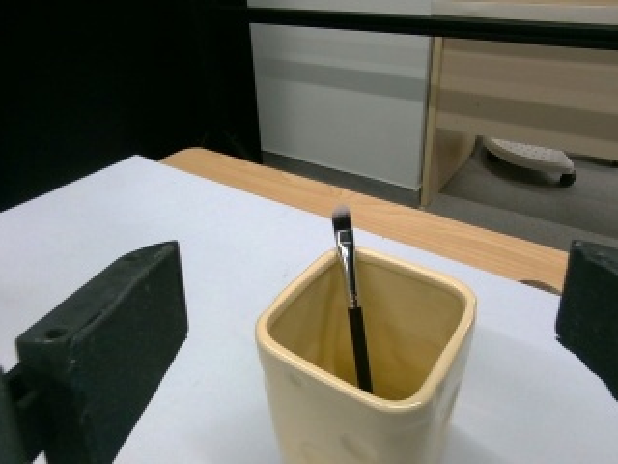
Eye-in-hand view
Query: Need the farther of the cup located at [356, 426] and the brush located at [352, 298] from the camera.
Result: The brush.
Query: depth of the surface at [2, 252]
Use cm.
Result: Around 43.8 cm.
Query: what is distance of the surface at [516, 242] to the camera
Use cm.
Result: Around 42.1 cm.
Query: Verify: the surface at [437, 256] has smaller depth from the camera than the surface at [232, 387]. Answer yes or no.
Result: No.
Query: dist the surface at [194, 26] to the brush located at [352, 298]? Use cm.
Result: Around 146.2 cm.
Query: Please determine how far apart the surface at [568, 130] and the surface at [232, 387] are. Use cm.
Result: Around 129.0 cm.
Query: Find the depth of the surface at [194, 26]. Use cm.
Result: Around 142.0 cm.
